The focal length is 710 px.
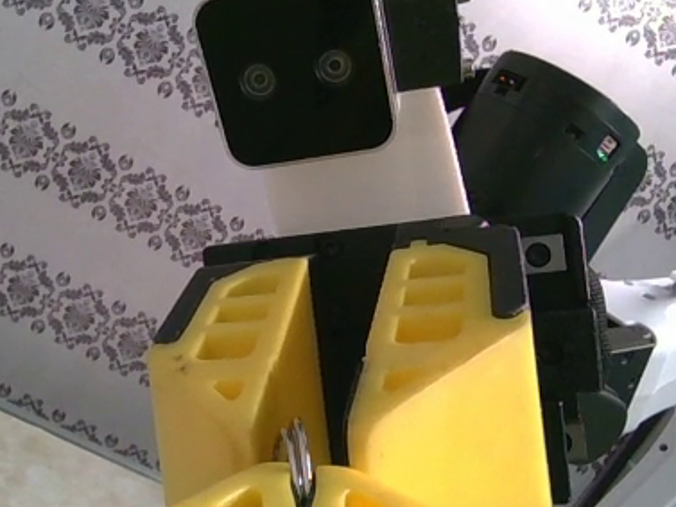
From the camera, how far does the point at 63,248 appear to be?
2.187 feet

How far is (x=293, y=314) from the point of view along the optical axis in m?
0.135

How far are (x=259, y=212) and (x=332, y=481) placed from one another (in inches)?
23.88

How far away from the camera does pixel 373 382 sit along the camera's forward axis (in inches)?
4.14

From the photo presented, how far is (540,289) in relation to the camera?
0.592 ft

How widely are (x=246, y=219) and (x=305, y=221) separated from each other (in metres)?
0.505

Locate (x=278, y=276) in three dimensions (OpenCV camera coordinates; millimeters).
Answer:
(-13, 5, 150)

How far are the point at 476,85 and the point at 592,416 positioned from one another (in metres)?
0.133

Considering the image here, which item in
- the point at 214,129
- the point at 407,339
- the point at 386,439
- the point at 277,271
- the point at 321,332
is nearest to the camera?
the point at 386,439

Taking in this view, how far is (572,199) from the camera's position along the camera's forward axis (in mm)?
239

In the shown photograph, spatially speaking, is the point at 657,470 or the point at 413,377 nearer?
the point at 413,377

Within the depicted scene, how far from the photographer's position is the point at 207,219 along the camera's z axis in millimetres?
678

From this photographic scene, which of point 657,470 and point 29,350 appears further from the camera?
point 29,350

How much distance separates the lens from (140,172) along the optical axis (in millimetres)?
658

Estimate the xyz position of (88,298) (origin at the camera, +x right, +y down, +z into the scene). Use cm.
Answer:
(-24.6, 4.4, 68.3)

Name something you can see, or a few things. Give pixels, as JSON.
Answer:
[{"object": "keyring", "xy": [298, 461]}]

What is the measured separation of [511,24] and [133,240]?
415 mm

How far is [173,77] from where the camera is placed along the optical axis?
639 millimetres
